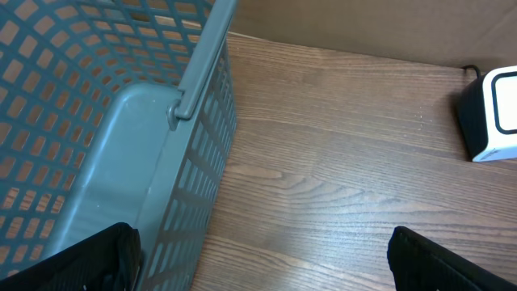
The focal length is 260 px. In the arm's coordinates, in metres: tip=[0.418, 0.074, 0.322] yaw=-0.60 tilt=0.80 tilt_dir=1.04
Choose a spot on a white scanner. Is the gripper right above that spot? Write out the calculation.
White scanner: pixel (493, 114)
Spot straight below the gripper: (273, 239)
Gap right in the picture ≈ 0.307 m
Gap up in the picture ≈ 0.164 m
Picture right, in the arm's axes = (cos(yaw), sin(yaw)) = (cos(-0.60), sin(-0.60)) = (0.825, -0.565)
Picture up, in the arm's axes = (-sin(yaw), cos(yaw)) = (0.565, 0.825)
Move = gap right × picture right + gap up × picture up = 0.307 × (0.825, -0.565) + 0.164 × (0.565, 0.825) = (0.346, -0.038) m
New position = tip + move = (0.418, 0.074) + (0.346, -0.038) = (0.764, 0.036) m
Length of the move = √(0.346² + (-0.038)²) = 0.348 m
Lined up (within 0.02 m)? 0.348 ≥ 0.02, so no
